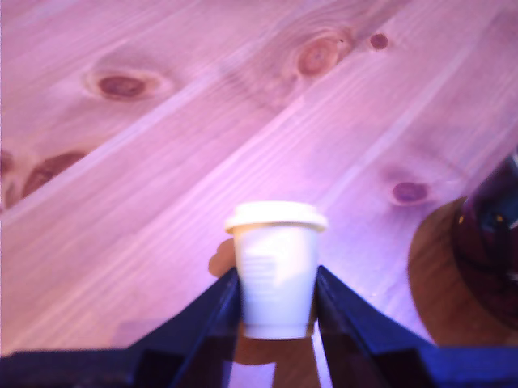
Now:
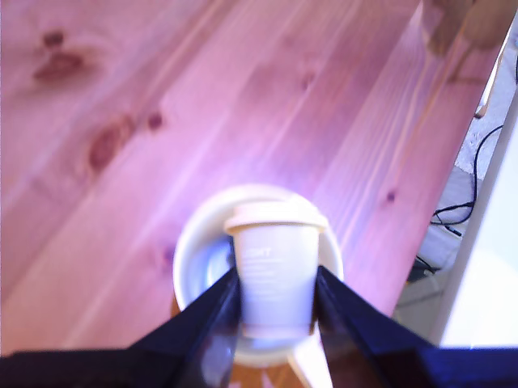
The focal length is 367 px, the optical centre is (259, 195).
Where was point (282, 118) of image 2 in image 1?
out of view
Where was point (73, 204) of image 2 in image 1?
[276, 109]
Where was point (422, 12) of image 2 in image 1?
out of view
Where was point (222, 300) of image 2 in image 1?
on the gripper
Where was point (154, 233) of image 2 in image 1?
[380, 163]
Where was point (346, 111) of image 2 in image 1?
out of view
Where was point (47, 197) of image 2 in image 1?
[245, 96]
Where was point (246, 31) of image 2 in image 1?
out of view
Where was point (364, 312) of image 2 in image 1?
on the gripper
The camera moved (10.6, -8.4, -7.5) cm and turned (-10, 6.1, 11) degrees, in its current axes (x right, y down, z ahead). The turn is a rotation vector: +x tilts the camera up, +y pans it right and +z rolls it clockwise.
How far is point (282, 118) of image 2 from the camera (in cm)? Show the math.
Same point in image 1: out of view, so can't triangulate
Depth by eye ~ 29.4 cm
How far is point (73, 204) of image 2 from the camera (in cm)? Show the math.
Same point in image 1: (276, 109)
Lens distortion: small
Without the rotation = (276, 109) rotated by (10, -6.1, -11) degrees = (213, 40)
Parallax in y = 40 - 204 = -164 px
Pixels from centre = 40 - 195 = -155 px
Depth = (focal length * move down - pixels from centre * move ahead) / parallax = (367 * (-8.4) - (-155) * (-7.5)) / (-164) = (-3082.8 - 1162.5) / (-164) = -4245.3 / (-164) = 25.9 cm
